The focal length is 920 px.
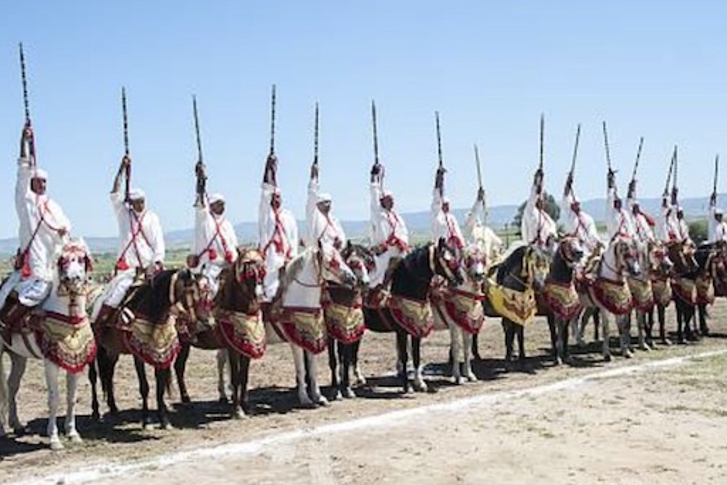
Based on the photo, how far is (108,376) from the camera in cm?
1189

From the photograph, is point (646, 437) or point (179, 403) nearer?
point (646, 437)

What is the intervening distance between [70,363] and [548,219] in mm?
9323

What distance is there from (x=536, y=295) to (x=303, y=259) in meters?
4.87

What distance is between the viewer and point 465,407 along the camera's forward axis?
11567mm

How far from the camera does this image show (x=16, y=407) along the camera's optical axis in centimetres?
1165

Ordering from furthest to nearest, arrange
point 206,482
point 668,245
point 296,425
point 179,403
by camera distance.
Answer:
1. point 668,245
2. point 179,403
3. point 296,425
4. point 206,482

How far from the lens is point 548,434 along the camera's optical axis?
9837 mm

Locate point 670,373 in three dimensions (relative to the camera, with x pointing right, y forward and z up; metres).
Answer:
(4.61, 13.84, -1.96)

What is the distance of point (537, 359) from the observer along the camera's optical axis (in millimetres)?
16538

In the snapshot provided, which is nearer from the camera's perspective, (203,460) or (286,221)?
(203,460)

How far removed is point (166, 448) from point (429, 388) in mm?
4587

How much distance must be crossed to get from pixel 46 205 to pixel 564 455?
605cm

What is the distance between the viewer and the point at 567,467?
853cm

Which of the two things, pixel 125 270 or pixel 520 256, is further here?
pixel 520 256

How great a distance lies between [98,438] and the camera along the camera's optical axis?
411 inches

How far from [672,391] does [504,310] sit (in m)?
3.51

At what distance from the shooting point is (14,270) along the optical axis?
10236 millimetres

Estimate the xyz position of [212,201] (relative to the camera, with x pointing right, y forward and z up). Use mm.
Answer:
(-2038, 12414, 555)

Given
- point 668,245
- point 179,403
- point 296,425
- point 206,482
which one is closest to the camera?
point 206,482

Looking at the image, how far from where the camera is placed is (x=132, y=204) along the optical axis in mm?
11503

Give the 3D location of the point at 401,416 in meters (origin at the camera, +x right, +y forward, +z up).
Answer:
(0.46, 11.19, -2.10)

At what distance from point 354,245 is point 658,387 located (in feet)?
15.6
